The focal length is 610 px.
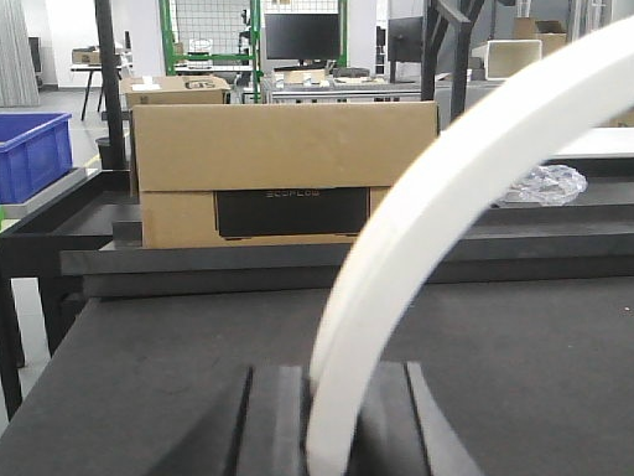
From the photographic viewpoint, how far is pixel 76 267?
0.93 metres

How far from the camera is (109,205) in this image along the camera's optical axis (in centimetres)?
172.9

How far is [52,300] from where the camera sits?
1449mm

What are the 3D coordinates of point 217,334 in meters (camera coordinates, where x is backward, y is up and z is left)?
(-0.852, -0.134, 0.139)

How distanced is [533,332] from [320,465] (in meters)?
0.83

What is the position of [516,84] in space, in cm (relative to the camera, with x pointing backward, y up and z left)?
(-8.1, 2.0, -2.6)

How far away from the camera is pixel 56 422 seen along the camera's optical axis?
2.221 feet

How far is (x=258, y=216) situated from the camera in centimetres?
96.3

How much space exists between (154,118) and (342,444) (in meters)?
0.89

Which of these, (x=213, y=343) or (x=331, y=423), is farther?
(x=213, y=343)

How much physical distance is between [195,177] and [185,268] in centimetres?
14.1

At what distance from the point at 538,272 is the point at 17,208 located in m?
1.19

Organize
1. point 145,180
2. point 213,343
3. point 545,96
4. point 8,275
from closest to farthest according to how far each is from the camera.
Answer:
point 545,96 < point 213,343 < point 145,180 < point 8,275

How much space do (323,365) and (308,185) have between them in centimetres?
87.5

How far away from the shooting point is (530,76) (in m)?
0.08

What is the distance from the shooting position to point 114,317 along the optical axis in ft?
2.99

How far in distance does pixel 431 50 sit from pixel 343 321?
75.53 inches

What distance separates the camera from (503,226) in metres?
1.23

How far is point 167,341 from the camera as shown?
836 mm

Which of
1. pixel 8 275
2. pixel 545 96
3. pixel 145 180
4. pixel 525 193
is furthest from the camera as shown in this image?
pixel 525 193

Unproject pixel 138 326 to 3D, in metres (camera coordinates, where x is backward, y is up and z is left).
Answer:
(-0.883, -0.128, 0.258)
